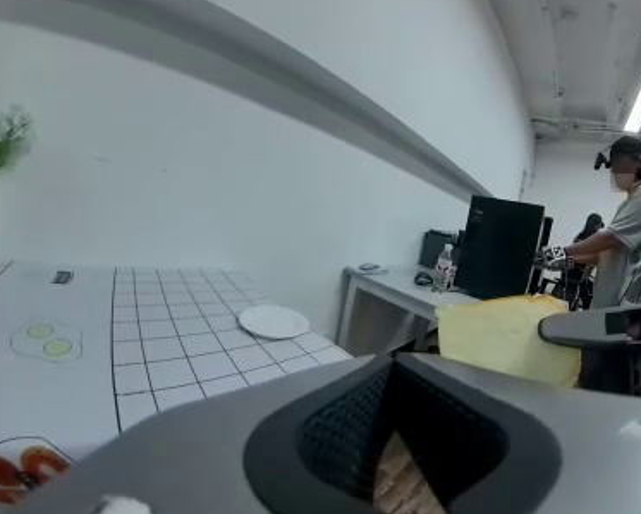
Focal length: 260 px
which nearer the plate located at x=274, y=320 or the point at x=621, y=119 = plate located at x=274, y=320
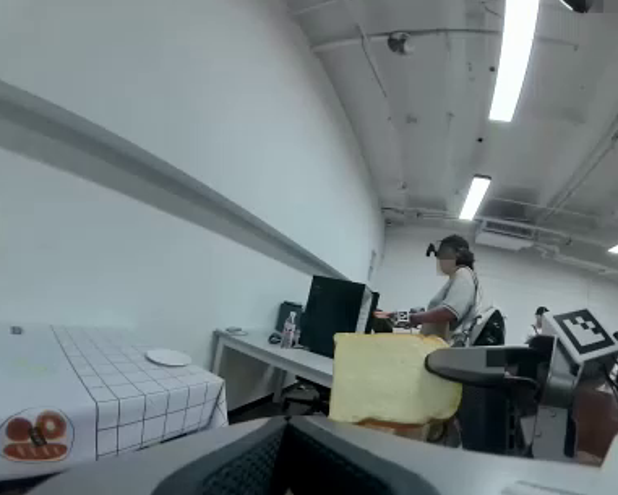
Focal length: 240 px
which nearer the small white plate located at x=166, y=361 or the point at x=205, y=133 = small white plate located at x=166, y=361
